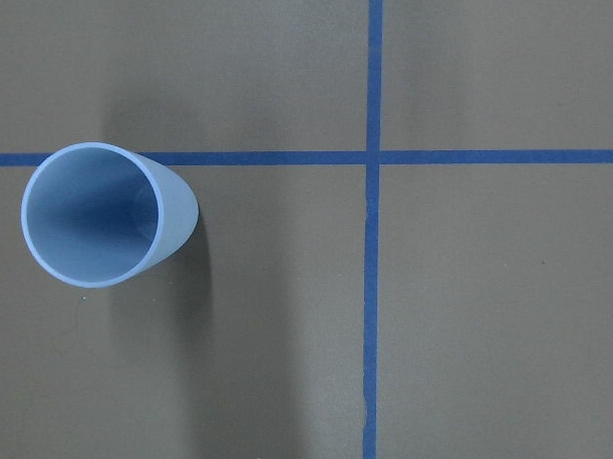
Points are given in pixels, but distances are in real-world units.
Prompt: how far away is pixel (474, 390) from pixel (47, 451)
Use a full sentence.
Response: The actual distance between pixel (47, 451) and pixel (474, 390) is close to 34.2 centimeters.

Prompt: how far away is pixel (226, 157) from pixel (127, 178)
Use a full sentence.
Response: The actual distance between pixel (127, 178) and pixel (226, 157) is close to 7.2 centimeters.

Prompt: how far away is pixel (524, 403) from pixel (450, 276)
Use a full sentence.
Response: The actual distance between pixel (450, 276) and pixel (524, 403) is close to 11.3 centimeters.

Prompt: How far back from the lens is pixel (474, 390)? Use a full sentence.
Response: From the viewpoint of this photo, pixel (474, 390) is 35.3 centimeters away.

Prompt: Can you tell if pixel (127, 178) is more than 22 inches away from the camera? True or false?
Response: False

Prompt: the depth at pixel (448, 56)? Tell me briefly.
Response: In camera coordinates, pixel (448, 56) has a depth of 33.5 centimeters.

